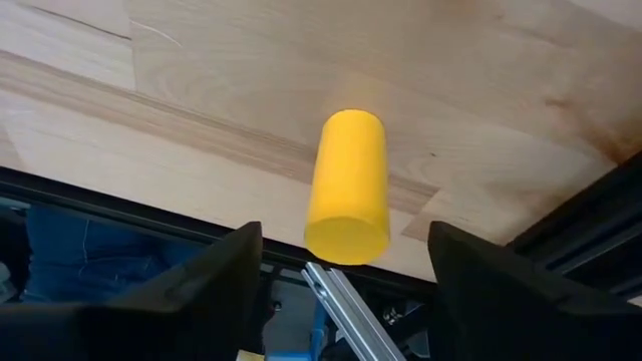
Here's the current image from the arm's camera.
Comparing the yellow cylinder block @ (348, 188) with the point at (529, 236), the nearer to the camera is the yellow cylinder block @ (348, 188).
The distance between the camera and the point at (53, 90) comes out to 6.2 in.
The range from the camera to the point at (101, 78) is 5.9 in.
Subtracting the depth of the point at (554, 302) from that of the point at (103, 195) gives 6.1 in.
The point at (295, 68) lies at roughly 5.3 in from the camera.
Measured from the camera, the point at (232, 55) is 5.3 in away.
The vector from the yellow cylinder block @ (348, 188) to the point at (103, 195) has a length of 7.4 in.
